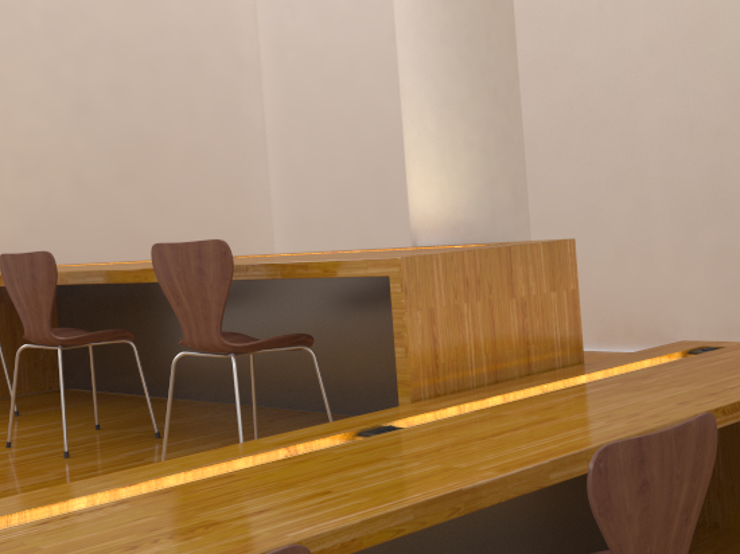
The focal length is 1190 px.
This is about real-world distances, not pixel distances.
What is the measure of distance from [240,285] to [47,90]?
2286 mm

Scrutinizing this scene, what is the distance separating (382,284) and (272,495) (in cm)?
210

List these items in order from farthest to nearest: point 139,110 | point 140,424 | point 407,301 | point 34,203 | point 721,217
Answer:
1. point 139,110
2. point 34,203
3. point 721,217
4. point 140,424
5. point 407,301

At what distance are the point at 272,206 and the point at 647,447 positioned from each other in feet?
18.5

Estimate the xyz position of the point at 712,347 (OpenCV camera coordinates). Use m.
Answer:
(1.09, 0.22, 3.79)

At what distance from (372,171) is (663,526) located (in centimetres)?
489

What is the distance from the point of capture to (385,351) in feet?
13.9

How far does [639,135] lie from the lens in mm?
5496

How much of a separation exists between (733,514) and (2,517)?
2520 mm

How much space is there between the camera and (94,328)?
566cm

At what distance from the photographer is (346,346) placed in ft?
14.4

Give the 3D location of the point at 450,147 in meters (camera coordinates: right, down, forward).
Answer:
(0.27, -0.44, 4.04)

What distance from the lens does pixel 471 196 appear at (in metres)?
4.05

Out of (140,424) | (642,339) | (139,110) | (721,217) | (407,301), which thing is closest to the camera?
(407,301)

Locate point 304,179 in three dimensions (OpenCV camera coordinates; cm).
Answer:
(-40, -59, 724)

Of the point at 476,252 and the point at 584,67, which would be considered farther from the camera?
the point at 584,67

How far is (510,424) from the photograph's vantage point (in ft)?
8.83

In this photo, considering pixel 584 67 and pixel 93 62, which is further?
pixel 93 62

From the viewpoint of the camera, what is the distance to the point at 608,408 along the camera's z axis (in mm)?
2801

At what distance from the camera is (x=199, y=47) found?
714 cm

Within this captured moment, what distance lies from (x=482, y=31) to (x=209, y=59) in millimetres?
3463

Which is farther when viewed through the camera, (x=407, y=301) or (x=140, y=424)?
(x=140, y=424)

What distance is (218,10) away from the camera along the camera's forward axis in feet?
23.7
